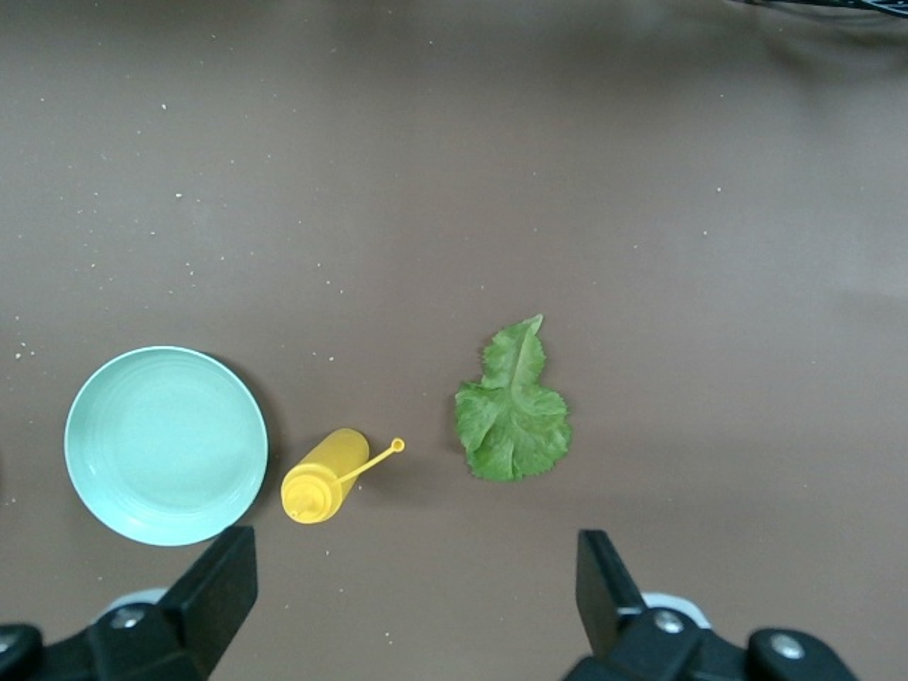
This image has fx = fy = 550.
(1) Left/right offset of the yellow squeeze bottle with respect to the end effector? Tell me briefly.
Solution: Something like 91 mm to the left.
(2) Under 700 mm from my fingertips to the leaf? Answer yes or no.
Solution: yes
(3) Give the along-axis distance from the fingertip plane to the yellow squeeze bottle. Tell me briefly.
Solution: 235 mm or so.
